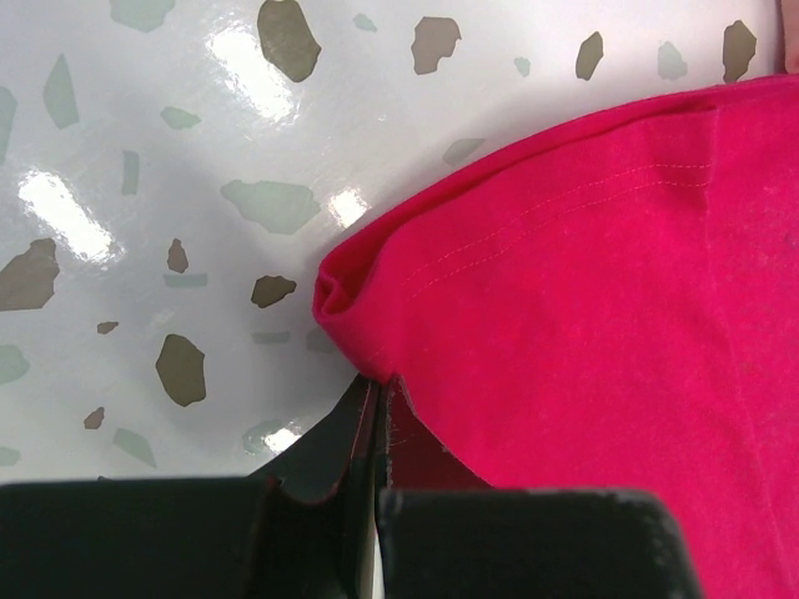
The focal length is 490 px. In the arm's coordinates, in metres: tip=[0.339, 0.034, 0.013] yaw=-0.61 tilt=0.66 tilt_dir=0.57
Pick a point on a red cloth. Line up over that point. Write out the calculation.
Red cloth: pixel (581, 305)
Spot straight below the gripper: (379, 381)
Error right in the picture ≈ 0.069 m
Error up in the picture ≈ 0.021 m
Picture right, in the arm's axes = (cos(yaw), sin(yaw)) = (cos(-0.61), sin(-0.61)) = (0.820, -0.573)
Picture up, in the arm's axes = (-sin(yaw), cos(yaw)) = (0.573, 0.820)
Move = error right × picture right + error up × picture up = 0.069 × (0.820, -0.573) + 0.021 × (0.573, 0.820) = (0.069, -0.022) m
Target = tip + move = (0.339, 0.034) + (0.069, -0.022) = (0.408, 0.012) m
Distance to move = √(0.069² + (-0.022)²) = 0.072 m
Already lined up (within 0.02 m)? 0.072 ≥ 0.02, so no
